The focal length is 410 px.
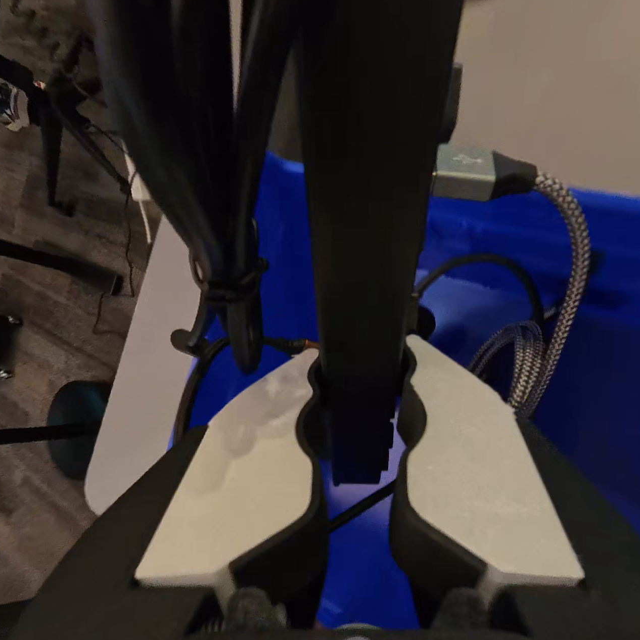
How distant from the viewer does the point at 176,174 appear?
6.6cm

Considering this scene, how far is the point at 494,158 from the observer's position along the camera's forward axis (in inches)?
4.06

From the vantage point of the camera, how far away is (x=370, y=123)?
6.5 cm

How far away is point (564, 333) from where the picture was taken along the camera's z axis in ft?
0.46

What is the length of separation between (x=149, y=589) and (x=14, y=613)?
75.5 centimetres

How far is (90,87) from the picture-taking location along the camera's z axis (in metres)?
1.62

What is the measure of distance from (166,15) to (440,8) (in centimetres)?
3.2

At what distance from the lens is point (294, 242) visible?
0.774 feet

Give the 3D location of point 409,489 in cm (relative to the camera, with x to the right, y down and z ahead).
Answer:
(1.7, 3.2, 7.1)

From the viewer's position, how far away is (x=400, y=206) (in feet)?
0.24

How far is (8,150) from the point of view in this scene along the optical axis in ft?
7.10

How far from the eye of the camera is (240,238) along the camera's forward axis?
0.247ft

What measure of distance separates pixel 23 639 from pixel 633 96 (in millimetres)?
300

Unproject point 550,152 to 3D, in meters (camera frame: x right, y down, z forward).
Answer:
(0.128, -0.089, 0.228)

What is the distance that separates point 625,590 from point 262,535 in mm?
56

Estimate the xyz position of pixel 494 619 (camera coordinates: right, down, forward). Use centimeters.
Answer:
(2.7, 4.7, 5.5)
